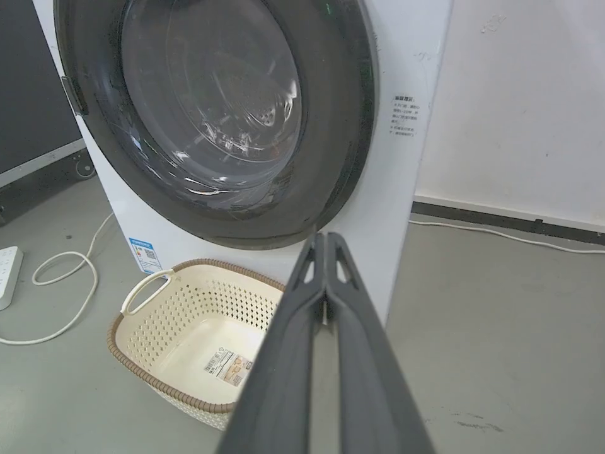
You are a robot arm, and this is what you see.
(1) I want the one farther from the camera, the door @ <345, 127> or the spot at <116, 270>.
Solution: The spot at <116, 270>.
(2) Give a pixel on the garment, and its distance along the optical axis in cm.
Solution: Not visible.
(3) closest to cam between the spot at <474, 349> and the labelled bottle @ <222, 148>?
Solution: Can't see any labelled bottle.
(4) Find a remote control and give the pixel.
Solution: No remote control visible.
